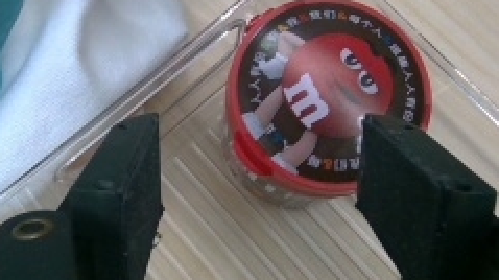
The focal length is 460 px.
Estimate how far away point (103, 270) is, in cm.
7.2
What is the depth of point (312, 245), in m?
0.207
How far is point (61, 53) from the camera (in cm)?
14.9
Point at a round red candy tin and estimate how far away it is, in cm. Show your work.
Pixel: (326, 70)
Edge pixels: (226, 97), (431, 97)
Span in pixels = 431 - 226 = 205 px
Real span ≈ 6.4 cm
Depth = focal length * real span / span in pixels = 460 * 6.4 / 205 = 14.4 cm
